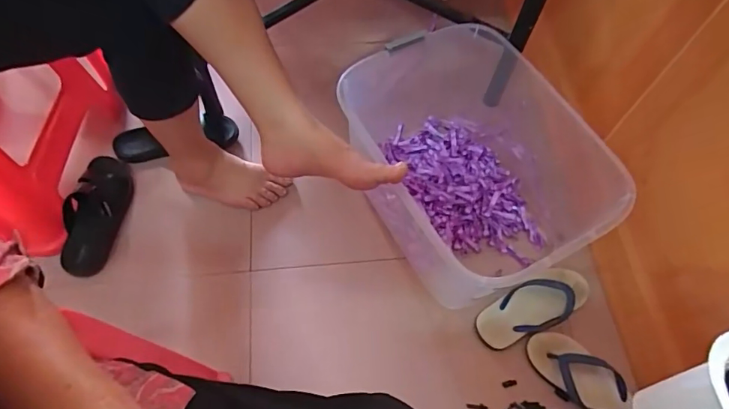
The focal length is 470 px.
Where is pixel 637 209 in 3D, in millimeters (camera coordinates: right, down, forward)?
(465, 8, 795)

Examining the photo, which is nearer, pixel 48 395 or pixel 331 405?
pixel 48 395

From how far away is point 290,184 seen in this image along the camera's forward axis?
982mm

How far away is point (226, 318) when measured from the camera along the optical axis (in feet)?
2.92

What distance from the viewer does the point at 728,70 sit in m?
0.59

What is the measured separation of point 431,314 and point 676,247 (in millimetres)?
422

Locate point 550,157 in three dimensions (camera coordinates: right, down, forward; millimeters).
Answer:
(422, -106, 1061)

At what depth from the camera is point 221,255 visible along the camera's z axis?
0.91 metres

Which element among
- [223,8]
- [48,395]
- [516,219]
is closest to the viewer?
[48,395]

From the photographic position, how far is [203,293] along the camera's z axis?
890 mm

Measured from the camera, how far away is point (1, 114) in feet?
3.58

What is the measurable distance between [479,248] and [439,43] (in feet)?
1.51

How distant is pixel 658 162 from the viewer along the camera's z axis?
741mm

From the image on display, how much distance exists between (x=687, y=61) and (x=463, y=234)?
1.505ft

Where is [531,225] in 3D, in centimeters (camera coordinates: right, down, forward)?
(34.1, 4.2, 95.6)

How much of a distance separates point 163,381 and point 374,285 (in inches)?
21.10

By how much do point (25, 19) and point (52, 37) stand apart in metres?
0.03

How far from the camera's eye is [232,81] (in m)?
0.65

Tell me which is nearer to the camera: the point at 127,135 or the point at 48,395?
the point at 48,395

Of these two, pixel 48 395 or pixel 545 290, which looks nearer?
pixel 48 395

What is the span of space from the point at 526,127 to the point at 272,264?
2.125ft

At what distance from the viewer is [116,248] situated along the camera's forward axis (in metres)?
0.88

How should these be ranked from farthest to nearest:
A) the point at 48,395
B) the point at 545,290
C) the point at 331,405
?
the point at 545,290 → the point at 331,405 → the point at 48,395
